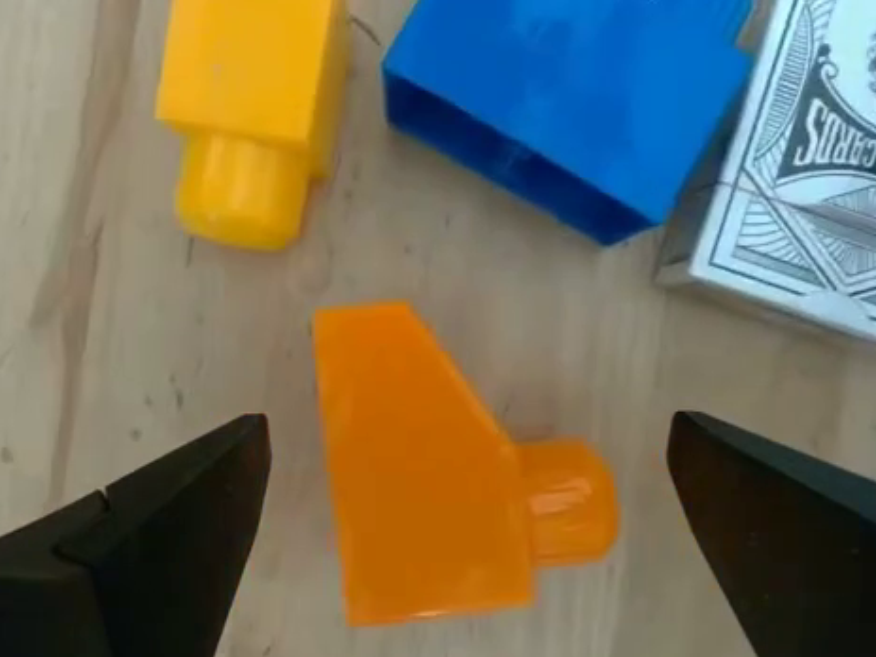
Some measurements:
Want to know: the yellow brick at (255, 102) or the orange brick at (416, 459), nearer the gripper tips? the orange brick
Want to know: the blue brick at (569, 84) or the printed white packet at (869, 150), nearer the gripper tips? the blue brick
